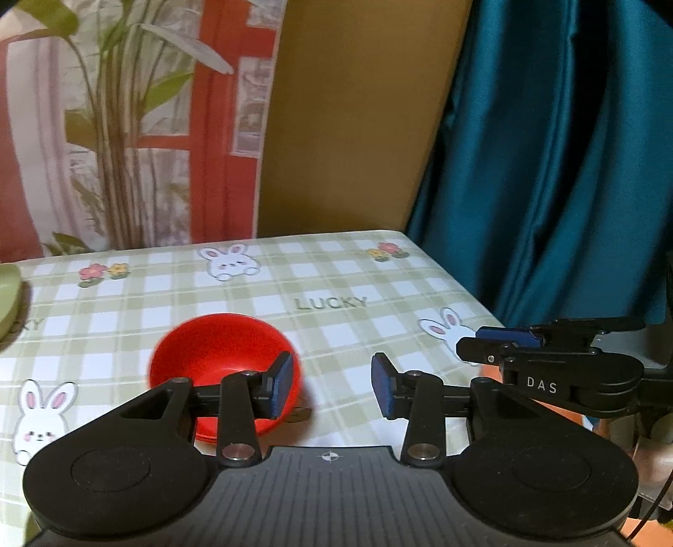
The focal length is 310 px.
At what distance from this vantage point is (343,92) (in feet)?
1.25

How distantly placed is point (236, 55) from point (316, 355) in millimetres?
360

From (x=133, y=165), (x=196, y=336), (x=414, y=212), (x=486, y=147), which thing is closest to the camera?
(x=196, y=336)

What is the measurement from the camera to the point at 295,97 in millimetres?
365

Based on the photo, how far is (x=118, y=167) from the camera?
1.062ft

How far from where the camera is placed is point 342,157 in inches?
17.60

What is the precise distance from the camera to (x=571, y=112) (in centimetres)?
30.1

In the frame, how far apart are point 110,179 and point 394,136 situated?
1.394 ft

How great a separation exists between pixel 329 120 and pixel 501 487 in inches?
17.64

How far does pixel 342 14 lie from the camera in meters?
0.30

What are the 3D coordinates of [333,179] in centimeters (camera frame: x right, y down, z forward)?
(0.5, -15.6, 46.6)

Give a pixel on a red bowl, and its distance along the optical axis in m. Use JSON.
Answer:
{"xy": [223, 362], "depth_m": 0.249}

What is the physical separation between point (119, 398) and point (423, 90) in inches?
21.69

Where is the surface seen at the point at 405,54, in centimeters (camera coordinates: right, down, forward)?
(11.3, -33.8, 36.5)

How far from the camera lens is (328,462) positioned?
2.20 inches

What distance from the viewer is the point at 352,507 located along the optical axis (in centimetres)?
4.3

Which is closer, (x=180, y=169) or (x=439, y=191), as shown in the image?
(x=180, y=169)
